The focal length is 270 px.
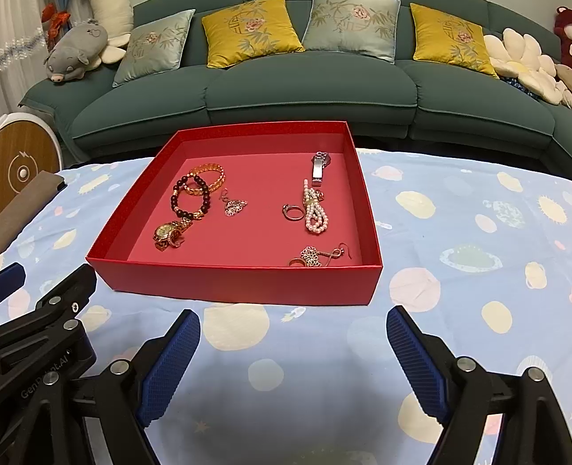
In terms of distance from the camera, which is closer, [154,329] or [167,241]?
[154,329]

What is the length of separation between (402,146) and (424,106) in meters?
0.224

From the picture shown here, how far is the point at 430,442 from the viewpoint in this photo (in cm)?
12.0

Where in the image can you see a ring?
(293, 211)

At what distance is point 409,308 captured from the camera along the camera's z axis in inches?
7.70

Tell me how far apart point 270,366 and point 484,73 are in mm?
1357

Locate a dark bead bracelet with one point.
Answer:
[190,202]

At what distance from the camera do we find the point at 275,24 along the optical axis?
0.947m

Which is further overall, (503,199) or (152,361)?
(503,199)

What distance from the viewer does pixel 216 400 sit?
15.7cm

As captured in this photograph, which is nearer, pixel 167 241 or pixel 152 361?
pixel 152 361

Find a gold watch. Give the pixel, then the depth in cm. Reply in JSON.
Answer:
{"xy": [167, 234], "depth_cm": 25.4}

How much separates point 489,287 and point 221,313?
0.784ft

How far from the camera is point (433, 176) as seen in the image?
1.033 ft

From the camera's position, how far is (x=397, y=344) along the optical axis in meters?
0.093

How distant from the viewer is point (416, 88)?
0.732 metres

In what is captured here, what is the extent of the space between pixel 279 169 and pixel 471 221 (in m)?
0.243

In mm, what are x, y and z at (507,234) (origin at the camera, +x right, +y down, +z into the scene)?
(252, 2, 237)

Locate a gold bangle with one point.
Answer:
(208,177)

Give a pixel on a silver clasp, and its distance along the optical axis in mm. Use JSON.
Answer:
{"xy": [317, 170], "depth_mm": 317}

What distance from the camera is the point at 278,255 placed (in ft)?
0.803

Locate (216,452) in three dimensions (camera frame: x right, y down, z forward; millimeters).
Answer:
(-46, 142, 130)

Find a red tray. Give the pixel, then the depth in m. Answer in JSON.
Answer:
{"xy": [242, 279], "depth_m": 0.184}
